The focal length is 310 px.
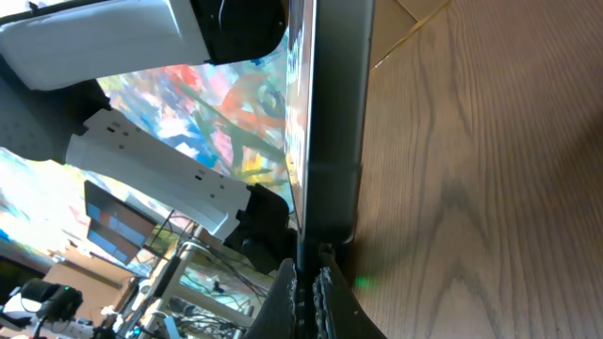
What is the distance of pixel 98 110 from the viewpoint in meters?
0.33

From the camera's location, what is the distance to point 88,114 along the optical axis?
12.32 inches

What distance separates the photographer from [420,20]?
66.8 cm

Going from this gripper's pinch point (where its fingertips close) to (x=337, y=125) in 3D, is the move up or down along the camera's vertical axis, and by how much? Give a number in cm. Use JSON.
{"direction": "up", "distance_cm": 4.4}

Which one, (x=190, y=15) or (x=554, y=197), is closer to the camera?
(x=190, y=15)

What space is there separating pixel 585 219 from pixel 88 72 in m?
0.41

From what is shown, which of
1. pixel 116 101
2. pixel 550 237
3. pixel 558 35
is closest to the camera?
pixel 550 237

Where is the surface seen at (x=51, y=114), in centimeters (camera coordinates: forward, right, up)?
(28.5, -23.3, 5.1)

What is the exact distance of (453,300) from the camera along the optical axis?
0.27 m

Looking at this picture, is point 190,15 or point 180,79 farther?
point 180,79

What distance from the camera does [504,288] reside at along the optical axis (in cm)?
24.2

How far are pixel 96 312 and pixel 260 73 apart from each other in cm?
387.5

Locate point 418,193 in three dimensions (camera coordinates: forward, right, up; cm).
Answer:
(38.7, 15.2, -3.2)

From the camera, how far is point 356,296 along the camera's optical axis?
0.38 metres

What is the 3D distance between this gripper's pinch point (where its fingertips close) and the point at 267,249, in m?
0.29

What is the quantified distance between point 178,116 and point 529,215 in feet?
3.71

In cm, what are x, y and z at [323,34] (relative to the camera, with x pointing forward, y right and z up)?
(6.3, 0.5, 2.8)

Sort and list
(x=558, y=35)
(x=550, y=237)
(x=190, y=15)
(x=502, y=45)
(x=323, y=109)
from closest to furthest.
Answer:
(x=323, y=109)
(x=190, y=15)
(x=550, y=237)
(x=558, y=35)
(x=502, y=45)

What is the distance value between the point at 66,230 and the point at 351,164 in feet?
11.64

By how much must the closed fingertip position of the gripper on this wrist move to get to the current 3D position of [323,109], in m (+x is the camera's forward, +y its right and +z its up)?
(-0.026, 0.006, 0.048)

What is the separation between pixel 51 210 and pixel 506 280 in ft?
10.60

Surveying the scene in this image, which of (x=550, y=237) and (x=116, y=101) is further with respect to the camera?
(x=116, y=101)

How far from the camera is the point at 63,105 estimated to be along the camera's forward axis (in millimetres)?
294

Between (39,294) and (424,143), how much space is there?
1.37 m

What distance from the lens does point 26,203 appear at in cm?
258.9

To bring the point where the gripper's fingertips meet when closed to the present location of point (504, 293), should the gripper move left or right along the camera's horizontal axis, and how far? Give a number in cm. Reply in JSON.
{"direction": "right", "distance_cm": 16.3}

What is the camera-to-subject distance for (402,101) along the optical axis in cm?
55.5
